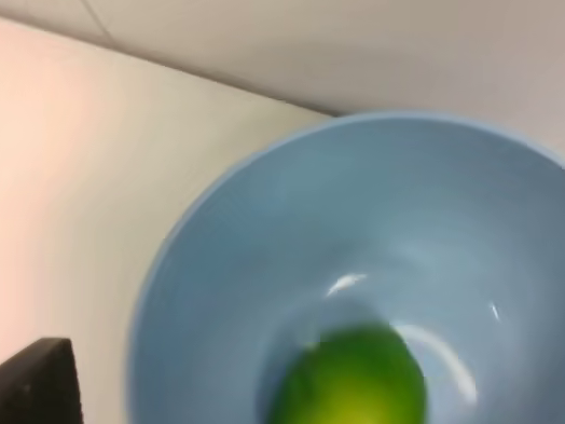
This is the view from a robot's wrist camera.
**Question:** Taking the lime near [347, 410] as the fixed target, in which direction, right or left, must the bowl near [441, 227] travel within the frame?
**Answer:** Left.

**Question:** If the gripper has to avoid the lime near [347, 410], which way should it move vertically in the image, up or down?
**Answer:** Up.

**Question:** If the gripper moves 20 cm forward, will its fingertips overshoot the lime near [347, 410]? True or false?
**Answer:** True.

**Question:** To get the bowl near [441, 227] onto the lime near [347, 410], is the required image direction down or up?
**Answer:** Down.

